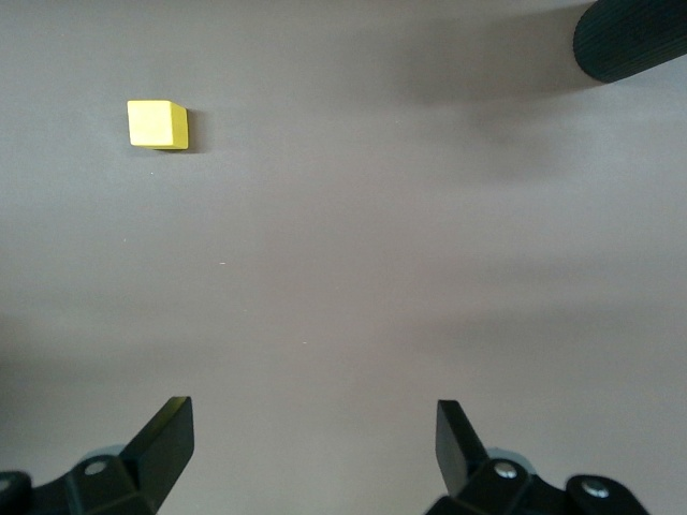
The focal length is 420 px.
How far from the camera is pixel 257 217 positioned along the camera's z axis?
21.03 inches

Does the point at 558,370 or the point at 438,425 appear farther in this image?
the point at 558,370

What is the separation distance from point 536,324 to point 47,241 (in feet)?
2.161

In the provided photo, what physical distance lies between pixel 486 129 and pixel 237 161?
1.026 feet

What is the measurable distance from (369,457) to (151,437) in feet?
1.763

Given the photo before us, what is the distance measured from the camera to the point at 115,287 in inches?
21.76

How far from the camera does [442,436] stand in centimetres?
14.1

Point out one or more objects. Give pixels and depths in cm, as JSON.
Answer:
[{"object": "yellow block", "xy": [157, 122], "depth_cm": 46.5}]

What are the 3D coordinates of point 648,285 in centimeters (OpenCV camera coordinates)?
(40.2, 3.6, 54.6)

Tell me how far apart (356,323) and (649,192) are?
0.412m

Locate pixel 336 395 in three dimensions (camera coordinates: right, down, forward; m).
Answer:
(-0.014, 0.190, 0.578)

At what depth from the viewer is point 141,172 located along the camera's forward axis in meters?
0.525

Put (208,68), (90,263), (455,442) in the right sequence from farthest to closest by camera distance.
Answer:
(90,263) → (208,68) → (455,442)

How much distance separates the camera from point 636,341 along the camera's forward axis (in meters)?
0.560

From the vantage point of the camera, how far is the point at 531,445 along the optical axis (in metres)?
0.590

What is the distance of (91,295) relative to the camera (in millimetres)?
555

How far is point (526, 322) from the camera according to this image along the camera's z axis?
556 millimetres

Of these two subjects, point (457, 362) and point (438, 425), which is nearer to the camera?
point (438, 425)
